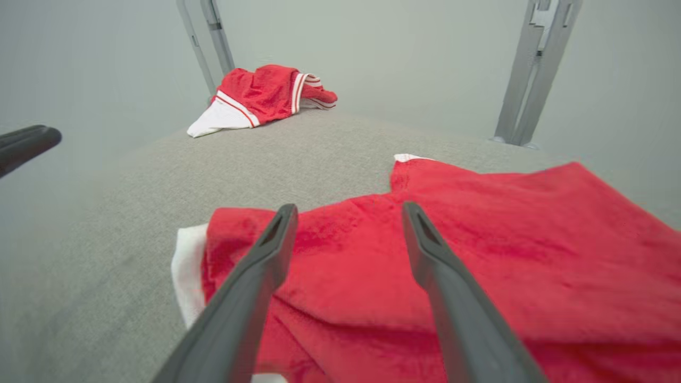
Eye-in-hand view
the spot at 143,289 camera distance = 21 cm
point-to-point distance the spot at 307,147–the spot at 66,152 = 84 cm
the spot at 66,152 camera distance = 72 cm
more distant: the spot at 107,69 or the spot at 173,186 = The spot at 107,69
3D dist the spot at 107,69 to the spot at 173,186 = 75 cm
